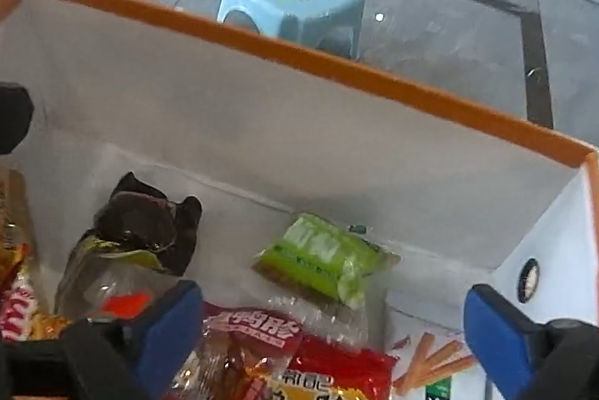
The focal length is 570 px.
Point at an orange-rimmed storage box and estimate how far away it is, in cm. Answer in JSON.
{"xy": [314, 62], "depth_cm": 24.3}
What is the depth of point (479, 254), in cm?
31.3
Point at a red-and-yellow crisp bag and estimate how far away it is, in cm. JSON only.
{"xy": [314, 395], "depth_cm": 23.3}
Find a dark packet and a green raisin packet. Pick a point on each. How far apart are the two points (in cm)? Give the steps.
Dark packet: at (144, 228), depth ≈ 26.9 cm
Green raisin packet: at (325, 258), depth ≈ 26.2 cm
Offset across the image ≈ 9.1 cm
Depth offset = 26.9 - 26.2 = 0.7 cm
Straight-line distance = sqrt(offset across the image^2 + depth offset^2) = sqrt(9.1^2 + 0.7^2) = 9.1 cm
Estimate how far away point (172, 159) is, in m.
0.314
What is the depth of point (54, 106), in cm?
30.3
